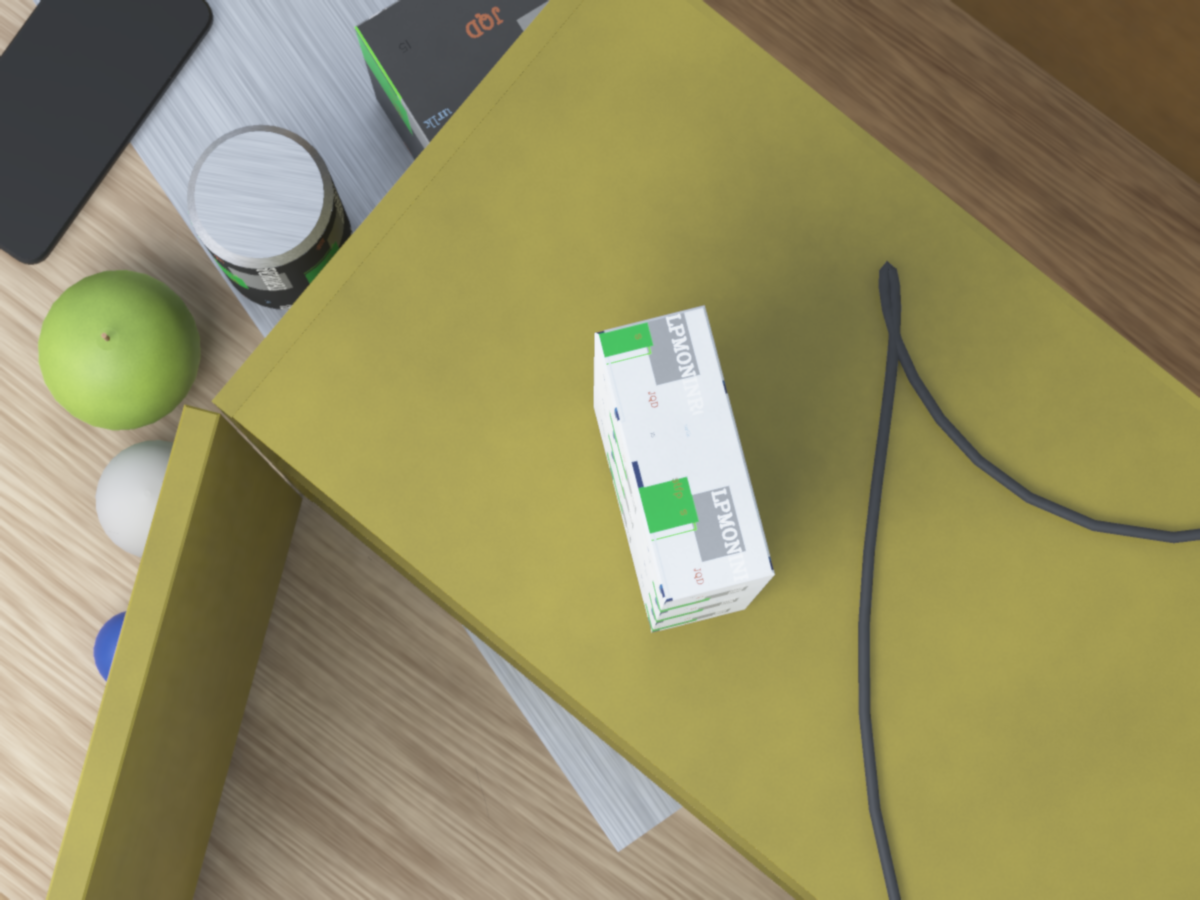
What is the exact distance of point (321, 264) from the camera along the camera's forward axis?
53.44 inches

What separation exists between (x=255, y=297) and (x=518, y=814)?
27.8cm

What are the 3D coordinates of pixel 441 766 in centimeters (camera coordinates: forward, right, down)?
(140.4, -7.6, 15.2)

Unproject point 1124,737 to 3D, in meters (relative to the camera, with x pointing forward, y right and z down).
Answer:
(1.083, 0.195, 0.107)

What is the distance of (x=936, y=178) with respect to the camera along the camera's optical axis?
2.294 m

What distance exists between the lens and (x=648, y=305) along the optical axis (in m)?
1.101

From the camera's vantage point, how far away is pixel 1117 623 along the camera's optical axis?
1.088 m

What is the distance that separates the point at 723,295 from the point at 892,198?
74mm

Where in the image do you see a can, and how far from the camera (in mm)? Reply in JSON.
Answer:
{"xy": [267, 212], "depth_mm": 1310}

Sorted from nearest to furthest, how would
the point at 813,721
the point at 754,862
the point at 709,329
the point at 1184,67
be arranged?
the point at 709,329 < the point at 813,721 < the point at 754,862 < the point at 1184,67

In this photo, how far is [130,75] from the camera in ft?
4.701

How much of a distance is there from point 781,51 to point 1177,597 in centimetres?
127.4

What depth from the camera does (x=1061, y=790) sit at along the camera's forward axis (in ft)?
3.544

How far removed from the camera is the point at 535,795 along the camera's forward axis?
1402 millimetres

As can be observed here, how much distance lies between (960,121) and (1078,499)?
1243 mm

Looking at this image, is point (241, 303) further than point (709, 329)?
Yes

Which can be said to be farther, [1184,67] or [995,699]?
[1184,67]

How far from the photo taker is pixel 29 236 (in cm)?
142.3
